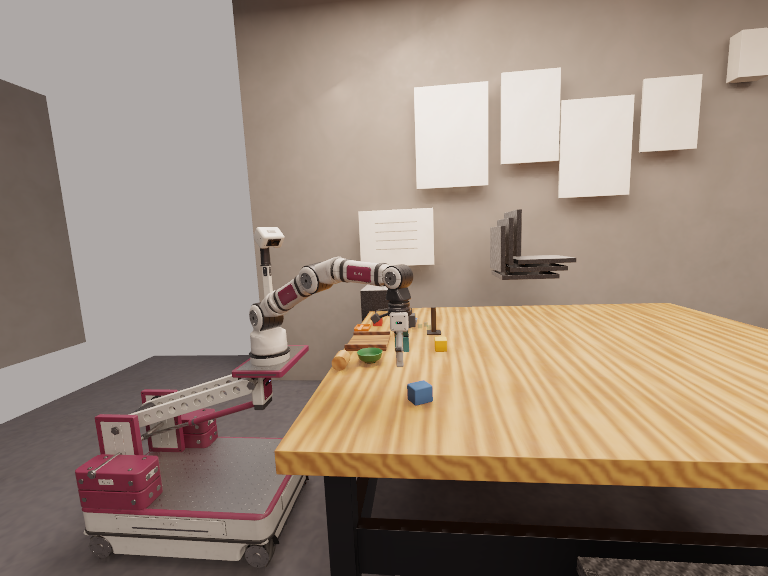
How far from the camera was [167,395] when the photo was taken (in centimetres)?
168.1

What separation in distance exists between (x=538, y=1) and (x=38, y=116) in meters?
5.68

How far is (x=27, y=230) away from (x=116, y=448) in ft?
14.23

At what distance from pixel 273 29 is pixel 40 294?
4235 mm

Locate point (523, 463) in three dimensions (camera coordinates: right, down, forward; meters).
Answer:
(0.299, 0.376, 0.759)

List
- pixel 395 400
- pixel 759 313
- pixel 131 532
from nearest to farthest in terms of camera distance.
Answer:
1. pixel 395 400
2. pixel 131 532
3. pixel 759 313

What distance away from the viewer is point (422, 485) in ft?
5.92

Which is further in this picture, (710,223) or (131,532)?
(710,223)

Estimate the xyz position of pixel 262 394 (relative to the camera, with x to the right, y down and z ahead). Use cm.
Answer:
(-51.3, 44.9, 149.7)

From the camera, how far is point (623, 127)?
8.473ft

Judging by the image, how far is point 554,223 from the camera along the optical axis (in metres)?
2.82

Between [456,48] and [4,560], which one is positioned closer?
[4,560]

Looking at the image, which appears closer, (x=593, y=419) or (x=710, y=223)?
(x=593, y=419)

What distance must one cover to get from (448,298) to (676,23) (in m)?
2.56

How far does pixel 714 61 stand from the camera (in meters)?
2.55

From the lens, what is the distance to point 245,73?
113.99 inches

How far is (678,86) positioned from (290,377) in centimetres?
376.9

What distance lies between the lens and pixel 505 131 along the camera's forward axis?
2.67m

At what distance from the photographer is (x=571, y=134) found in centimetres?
262.5

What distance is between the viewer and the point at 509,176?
2.80 m

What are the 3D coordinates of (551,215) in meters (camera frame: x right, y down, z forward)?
(1.327, -0.574, 2.809)

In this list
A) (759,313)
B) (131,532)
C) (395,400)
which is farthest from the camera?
(759,313)

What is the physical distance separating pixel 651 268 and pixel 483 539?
2.74 meters
